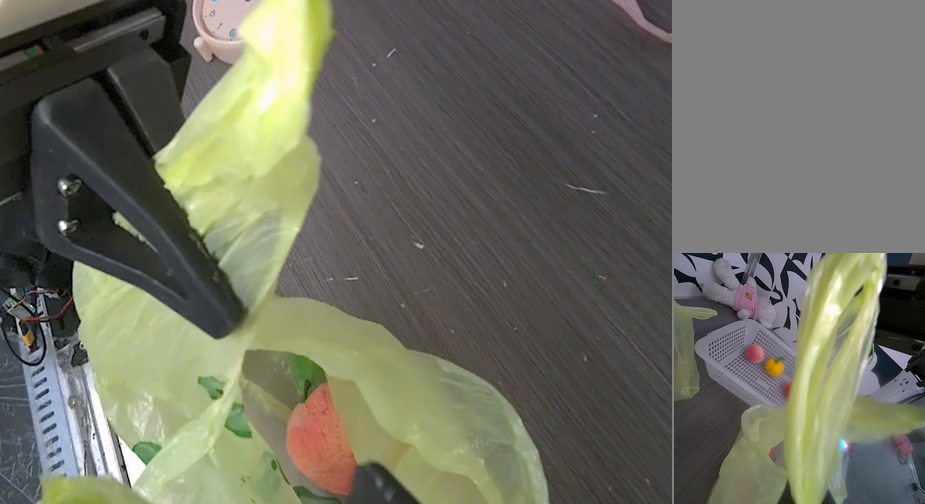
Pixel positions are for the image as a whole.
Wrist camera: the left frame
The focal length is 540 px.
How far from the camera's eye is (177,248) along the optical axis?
0.143 m

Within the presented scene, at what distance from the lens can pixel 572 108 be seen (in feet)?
1.566

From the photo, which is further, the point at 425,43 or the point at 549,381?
the point at 425,43

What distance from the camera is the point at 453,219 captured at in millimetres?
472

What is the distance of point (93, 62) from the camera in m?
0.143

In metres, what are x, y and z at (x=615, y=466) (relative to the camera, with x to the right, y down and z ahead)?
(0.157, 0.117, 0.414)

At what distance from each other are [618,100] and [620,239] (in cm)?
10.0

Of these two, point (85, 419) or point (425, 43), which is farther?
point (425, 43)

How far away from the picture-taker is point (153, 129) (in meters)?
0.148

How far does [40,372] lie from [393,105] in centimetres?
41.5

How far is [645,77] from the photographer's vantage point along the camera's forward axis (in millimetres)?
473

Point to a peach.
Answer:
(321, 438)

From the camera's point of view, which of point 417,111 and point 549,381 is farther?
point 417,111

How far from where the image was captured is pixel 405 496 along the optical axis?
0.093 meters

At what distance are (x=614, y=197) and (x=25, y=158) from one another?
0.417m

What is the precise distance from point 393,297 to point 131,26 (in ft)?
1.096

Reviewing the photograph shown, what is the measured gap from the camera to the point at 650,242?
44.4cm

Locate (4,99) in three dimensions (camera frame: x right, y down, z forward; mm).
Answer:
(-89, -39, 125)
